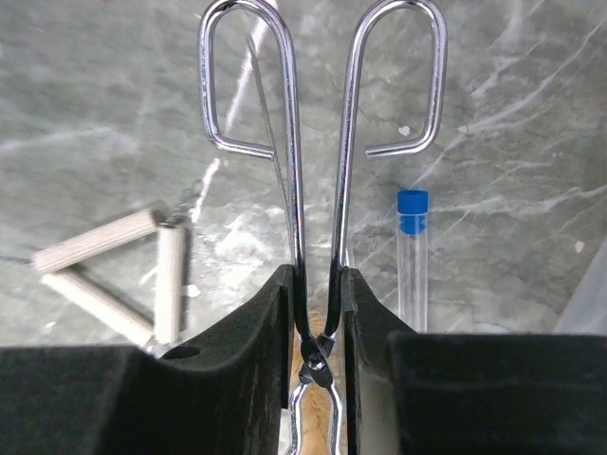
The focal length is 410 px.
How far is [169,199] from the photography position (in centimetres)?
18.8

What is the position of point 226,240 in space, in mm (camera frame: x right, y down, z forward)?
(-34, 6, 189)

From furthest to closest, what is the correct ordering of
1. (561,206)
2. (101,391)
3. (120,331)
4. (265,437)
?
(120,331) > (561,206) > (265,437) > (101,391)

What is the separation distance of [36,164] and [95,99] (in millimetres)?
41

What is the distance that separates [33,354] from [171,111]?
15.7 centimetres

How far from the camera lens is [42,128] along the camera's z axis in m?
0.19

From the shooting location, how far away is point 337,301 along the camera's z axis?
121mm

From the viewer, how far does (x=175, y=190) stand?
0.611ft

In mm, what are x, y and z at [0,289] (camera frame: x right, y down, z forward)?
(-145, 30, 209)

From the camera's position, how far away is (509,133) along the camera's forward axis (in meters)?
0.16

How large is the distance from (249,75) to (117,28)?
0.186ft

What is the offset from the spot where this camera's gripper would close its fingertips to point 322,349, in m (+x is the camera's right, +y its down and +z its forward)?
(0.001, 0.027, 0.004)

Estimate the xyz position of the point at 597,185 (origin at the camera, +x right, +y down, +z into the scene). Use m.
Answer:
(0.125, -0.018, 0.164)

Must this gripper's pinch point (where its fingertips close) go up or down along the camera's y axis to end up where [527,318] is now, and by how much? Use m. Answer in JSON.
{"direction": "down", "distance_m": 0.025}

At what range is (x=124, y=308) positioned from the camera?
200mm

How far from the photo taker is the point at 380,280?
0.19 meters

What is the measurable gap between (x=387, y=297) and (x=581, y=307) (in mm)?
90

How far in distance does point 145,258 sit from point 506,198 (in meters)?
0.16

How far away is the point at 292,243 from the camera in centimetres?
17.9

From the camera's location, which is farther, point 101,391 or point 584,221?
point 584,221

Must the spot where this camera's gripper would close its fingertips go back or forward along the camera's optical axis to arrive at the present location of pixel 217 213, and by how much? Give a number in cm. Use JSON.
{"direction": "forward", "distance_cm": 3.8}

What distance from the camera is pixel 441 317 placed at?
0.19 m

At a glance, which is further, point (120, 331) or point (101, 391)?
point (120, 331)

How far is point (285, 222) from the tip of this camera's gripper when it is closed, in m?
0.04

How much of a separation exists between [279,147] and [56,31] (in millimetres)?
102

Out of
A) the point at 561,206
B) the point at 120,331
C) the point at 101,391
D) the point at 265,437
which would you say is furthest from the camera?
the point at 120,331
